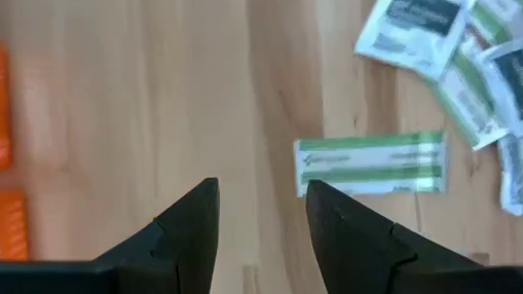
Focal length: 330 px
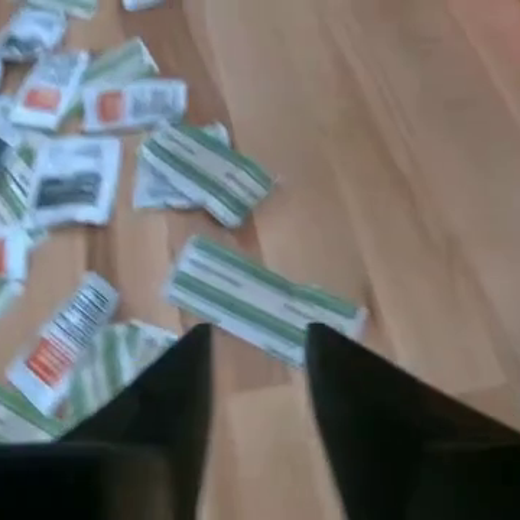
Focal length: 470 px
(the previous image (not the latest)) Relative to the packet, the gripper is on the left.
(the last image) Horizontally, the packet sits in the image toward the left.
